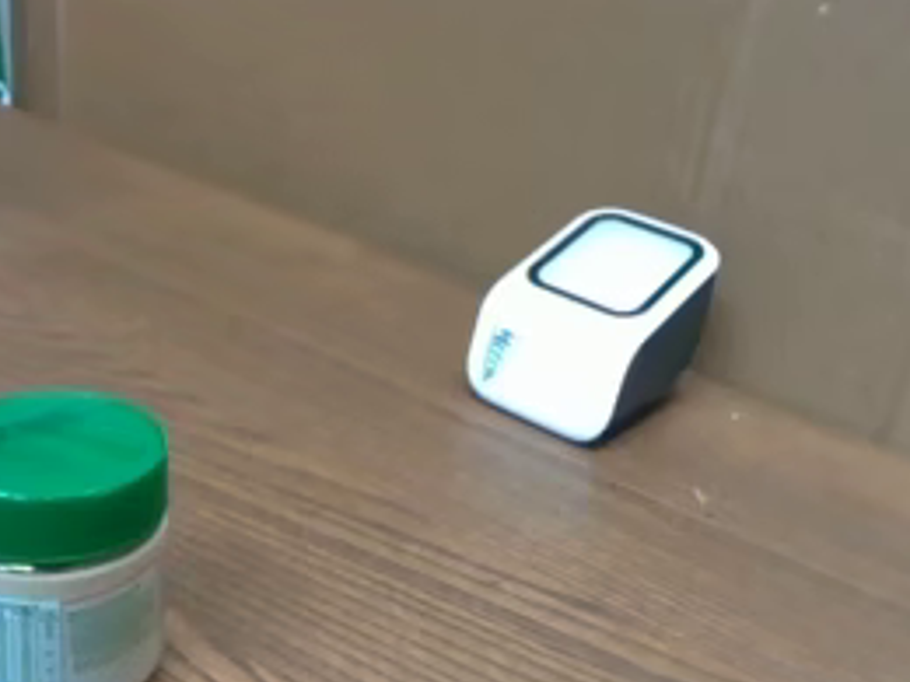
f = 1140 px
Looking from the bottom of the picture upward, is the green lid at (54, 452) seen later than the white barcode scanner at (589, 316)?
No
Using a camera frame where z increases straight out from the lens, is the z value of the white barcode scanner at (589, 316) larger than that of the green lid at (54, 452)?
Yes
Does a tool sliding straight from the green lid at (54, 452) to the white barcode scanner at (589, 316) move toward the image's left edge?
No
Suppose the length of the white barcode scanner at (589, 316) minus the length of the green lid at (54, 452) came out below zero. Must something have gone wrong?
Yes
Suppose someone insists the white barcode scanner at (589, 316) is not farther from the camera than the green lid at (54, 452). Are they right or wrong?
Wrong
